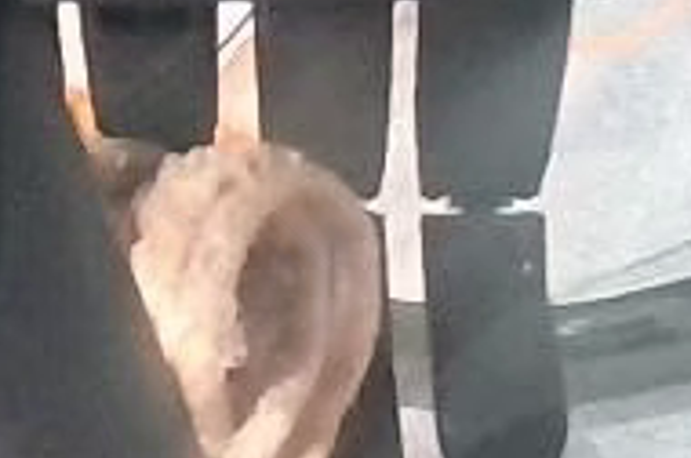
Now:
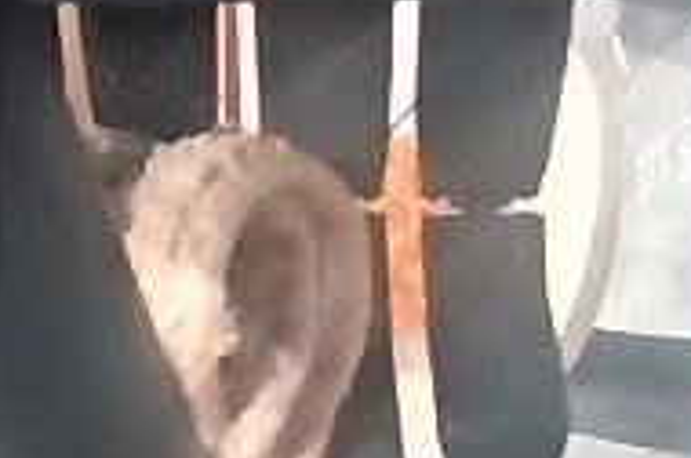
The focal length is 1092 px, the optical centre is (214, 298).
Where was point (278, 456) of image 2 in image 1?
moved
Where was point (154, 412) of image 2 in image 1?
on the gripper
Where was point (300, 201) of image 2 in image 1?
moved
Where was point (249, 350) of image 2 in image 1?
moved
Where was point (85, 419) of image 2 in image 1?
on the gripper
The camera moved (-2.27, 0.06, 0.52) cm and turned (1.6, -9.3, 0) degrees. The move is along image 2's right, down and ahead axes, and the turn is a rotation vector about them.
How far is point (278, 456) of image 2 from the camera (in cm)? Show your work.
Match in image 1: it moved, so can't triangulate
Depth ≈ 10.0 cm
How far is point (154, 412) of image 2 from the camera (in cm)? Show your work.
Match in image 1: it moves with the camera, so can't triangulate
Depth ≈ 7.5 cm
